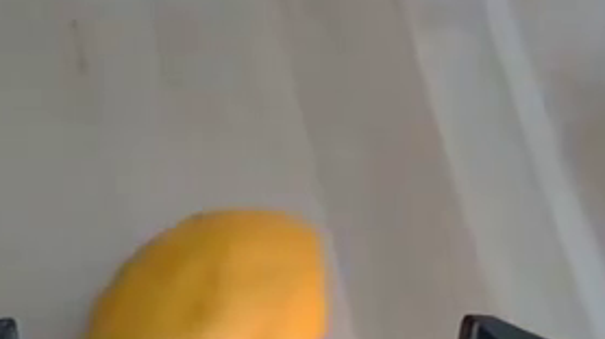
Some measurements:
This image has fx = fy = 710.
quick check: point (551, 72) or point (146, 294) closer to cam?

point (146, 294)

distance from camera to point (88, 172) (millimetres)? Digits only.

223

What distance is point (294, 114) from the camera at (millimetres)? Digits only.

253

